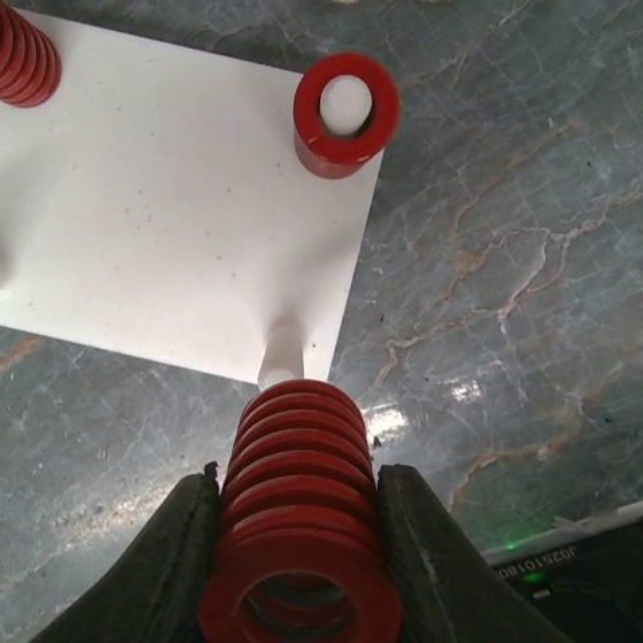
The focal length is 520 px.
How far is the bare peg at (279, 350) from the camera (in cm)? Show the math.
Physical span: about 1.5 cm
Opposite edges: (266, 351), (303, 350)
Apparent span = sqrt((303 - 266)^2 + (351 - 350)^2) = 37 px
Depth = focal length * physical span / apparent span = 520 * 1.5 / 37 = 21.1 cm
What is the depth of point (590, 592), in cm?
22.8
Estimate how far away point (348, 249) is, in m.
0.208
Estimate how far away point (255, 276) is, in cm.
21.0
